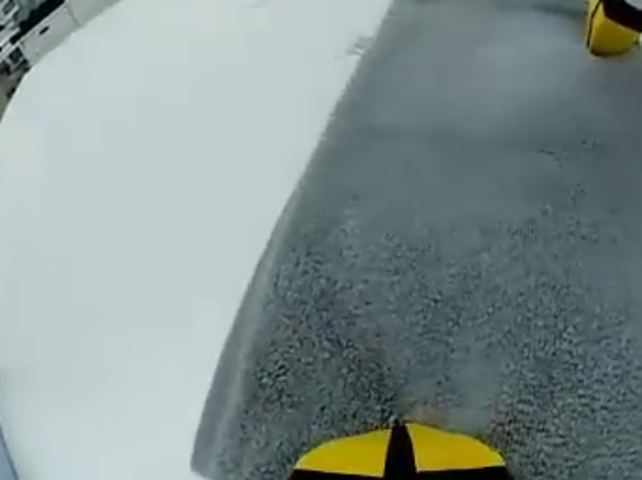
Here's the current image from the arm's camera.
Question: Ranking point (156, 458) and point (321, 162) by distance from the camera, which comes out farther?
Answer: point (321, 162)

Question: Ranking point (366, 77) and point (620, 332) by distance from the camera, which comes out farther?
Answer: point (366, 77)

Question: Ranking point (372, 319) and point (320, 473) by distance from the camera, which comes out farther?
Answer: point (372, 319)

